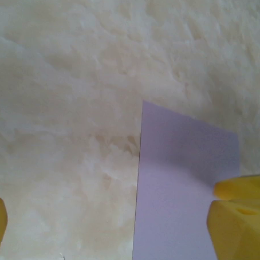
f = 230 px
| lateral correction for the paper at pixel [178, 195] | 8.0 centimetres to the right |
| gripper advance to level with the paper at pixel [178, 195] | 12.5 centimetres |
